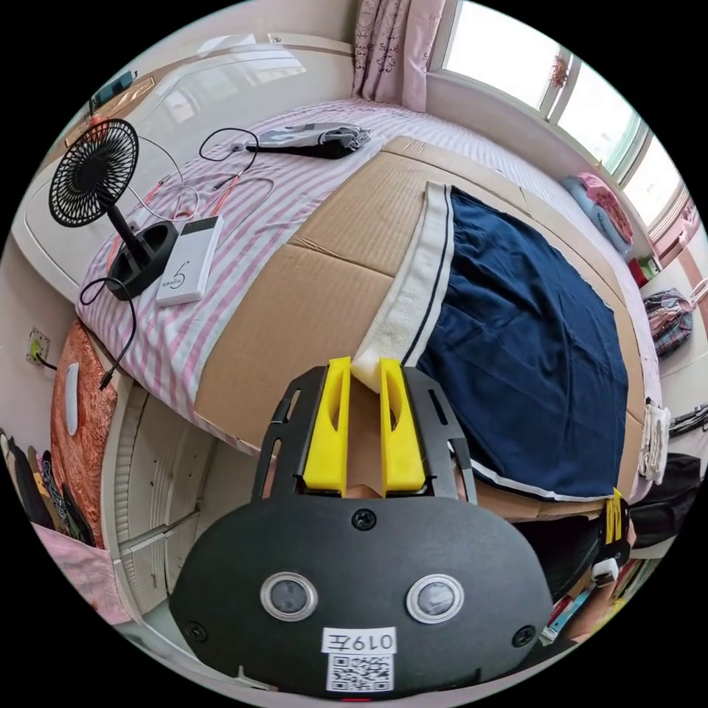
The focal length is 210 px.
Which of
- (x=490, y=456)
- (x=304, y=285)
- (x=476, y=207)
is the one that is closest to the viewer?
(x=490, y=456)

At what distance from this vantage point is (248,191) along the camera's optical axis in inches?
25.26

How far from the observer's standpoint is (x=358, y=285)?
0.510 m

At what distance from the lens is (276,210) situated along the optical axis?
603 mm

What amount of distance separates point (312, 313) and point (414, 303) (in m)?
0.244

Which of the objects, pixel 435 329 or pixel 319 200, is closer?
pixel 435 329

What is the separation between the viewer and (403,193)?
2.161ft

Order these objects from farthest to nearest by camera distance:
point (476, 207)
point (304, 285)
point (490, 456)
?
1. point (476, 207)
2. point (304, 285)
3. point (490, 456)

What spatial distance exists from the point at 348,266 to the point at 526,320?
0.549m

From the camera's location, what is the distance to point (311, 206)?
1.997ft

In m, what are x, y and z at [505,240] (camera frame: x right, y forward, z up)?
(0.586, 0.619, 0.476)

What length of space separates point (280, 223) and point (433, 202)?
0.558 metres

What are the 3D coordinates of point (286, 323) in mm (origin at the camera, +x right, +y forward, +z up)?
(-169, 468, 88)

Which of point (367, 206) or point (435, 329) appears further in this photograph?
point (367, 206)

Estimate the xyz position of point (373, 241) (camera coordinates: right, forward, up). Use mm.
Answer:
(46, 562, 356)

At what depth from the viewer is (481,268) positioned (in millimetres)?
535

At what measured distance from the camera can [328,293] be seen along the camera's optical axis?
49.7 centimetres

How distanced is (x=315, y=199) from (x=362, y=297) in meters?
0.488

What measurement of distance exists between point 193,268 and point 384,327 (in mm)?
595

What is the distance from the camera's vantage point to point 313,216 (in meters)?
0.581

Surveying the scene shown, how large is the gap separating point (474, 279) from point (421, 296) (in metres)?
0.215

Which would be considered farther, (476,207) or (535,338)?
(476,207)

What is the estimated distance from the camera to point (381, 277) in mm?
523
